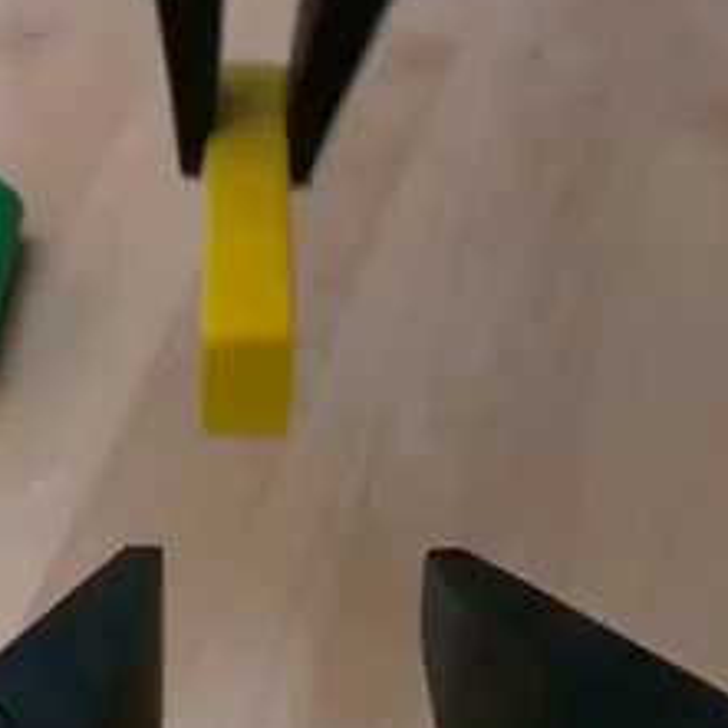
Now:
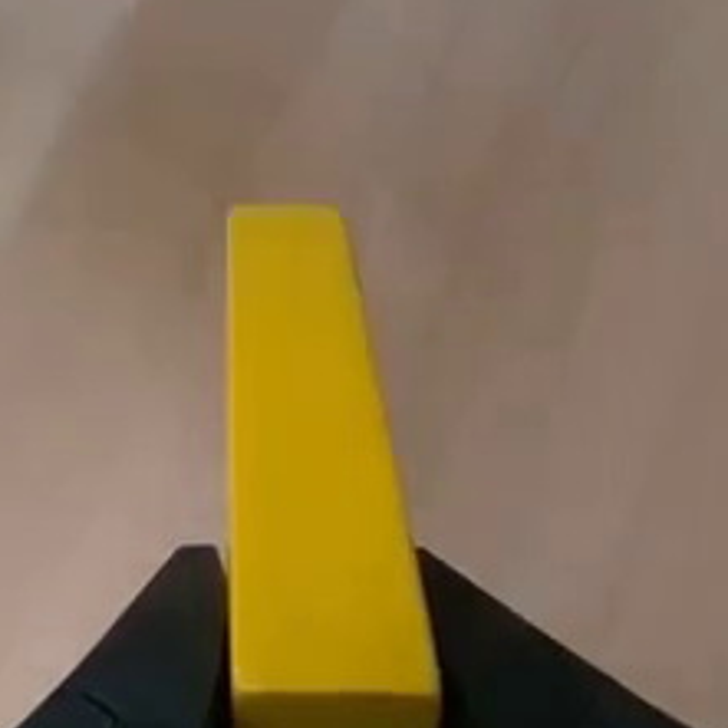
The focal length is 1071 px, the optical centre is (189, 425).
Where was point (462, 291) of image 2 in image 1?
[475, 483]
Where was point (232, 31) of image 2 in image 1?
hidden
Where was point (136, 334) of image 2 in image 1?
[222, 528]
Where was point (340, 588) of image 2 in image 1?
moved
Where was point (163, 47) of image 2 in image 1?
hidden
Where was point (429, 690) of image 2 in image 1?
on the gripper
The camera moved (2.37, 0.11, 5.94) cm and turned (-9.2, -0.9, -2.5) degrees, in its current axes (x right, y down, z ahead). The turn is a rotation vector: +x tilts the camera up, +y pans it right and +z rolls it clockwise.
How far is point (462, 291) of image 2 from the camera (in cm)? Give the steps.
Same point in image 1: (475, 483)
Lens distortion: small
Without the rotation = (475, 483) rotated by (9.2, 0.9, 2.5) degrees = (495, 323)
Disparity in x = 495 - 462 = 33 px
Pixels from centre = 495 - 189 = 306 px
Depth = (focal length × move right - pixels from centre × move ahead) / disparity = (1071 × 2.37 - 306 × 5.94) / 33 = (2538.27 - 1817.64) / 33 = 720.63 / 33 = 21.8 cm
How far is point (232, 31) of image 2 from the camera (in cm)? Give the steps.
Same point in image 1: hidden, so can't triangulate
Depth ≈ 24.5 cm
